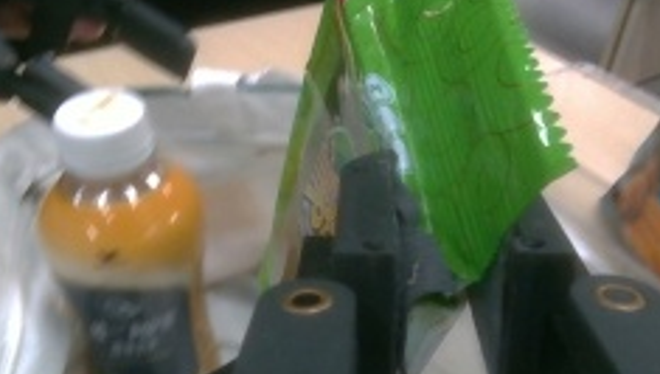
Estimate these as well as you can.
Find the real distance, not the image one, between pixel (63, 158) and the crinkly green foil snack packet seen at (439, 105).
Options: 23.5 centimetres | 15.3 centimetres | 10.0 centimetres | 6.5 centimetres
15.3 centimetres
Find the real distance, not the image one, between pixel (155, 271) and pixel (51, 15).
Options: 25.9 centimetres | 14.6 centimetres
14.6 centimetres
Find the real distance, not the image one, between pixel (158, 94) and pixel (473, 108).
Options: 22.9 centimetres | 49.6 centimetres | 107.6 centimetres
22.9 centimetres
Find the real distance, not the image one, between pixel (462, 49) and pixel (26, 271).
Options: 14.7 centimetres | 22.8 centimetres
22.8 centimetres
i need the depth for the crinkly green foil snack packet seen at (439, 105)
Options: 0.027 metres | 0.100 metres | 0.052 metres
0.100 metres
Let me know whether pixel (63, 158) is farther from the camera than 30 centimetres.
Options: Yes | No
No
